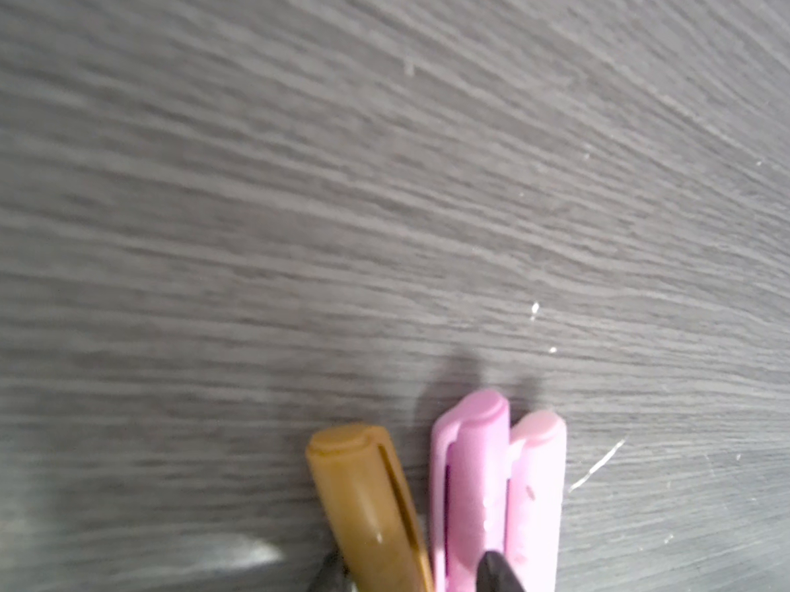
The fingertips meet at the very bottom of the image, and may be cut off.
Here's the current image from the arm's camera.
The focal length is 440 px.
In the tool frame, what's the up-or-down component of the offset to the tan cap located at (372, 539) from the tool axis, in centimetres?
1.8 cm up
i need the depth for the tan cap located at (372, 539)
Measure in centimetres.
8.2 cm
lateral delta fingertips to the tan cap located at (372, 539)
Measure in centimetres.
0.6 cm left
